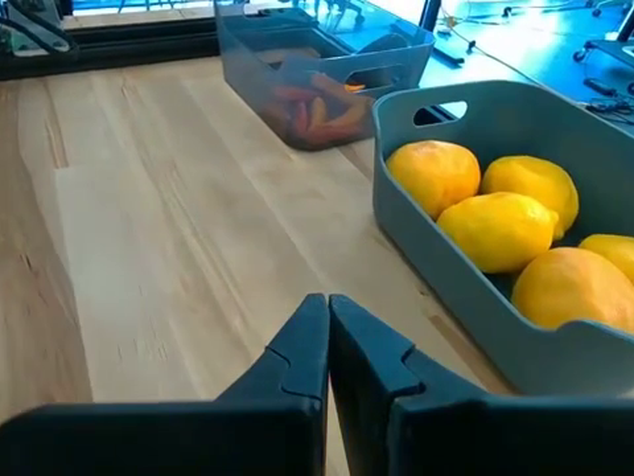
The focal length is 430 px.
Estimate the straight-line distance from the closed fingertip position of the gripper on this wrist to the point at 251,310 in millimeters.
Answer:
139

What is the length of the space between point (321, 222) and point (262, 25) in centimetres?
28.8

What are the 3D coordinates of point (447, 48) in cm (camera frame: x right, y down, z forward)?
(90.3, -132.2, 304.2)

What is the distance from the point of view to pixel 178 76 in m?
0.446

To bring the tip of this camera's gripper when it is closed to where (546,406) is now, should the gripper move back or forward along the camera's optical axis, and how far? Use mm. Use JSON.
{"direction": "back", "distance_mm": 73}

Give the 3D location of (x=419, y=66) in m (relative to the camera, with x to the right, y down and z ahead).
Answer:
(0.084, -0.141, 0.360)

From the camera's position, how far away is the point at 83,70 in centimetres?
43.2

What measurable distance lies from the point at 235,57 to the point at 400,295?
28.0 centimetres

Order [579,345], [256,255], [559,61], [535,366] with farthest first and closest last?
[559,61] > [256,255] > [535,366] > [579,345]

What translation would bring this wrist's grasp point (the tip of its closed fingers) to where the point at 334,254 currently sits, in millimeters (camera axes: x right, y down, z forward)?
(7, -8, 170)

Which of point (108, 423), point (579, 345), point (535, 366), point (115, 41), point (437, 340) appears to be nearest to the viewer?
point (108, 423)

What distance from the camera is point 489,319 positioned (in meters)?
0.211

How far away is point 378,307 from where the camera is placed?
0.253 metres

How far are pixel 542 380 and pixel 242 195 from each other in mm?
217

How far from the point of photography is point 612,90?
2.718 m

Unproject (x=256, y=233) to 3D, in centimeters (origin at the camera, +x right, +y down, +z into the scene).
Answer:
(-4.0, -0.3, 28.6)

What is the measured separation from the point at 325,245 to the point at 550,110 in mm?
181

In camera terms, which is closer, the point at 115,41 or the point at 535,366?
the point at 535,366

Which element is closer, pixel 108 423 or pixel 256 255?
pixel 108 423

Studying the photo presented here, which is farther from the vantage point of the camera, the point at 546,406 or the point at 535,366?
the point at 535,366

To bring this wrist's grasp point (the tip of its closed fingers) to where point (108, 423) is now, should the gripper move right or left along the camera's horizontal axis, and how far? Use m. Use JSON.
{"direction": "left", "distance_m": 0.021}

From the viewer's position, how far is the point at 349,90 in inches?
13.51

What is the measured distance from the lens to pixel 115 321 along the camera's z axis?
224mm

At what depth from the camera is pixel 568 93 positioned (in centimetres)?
266.9

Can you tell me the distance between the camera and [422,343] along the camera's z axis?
0.238 m

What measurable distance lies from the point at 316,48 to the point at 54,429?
0.541 meters

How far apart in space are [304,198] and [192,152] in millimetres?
106
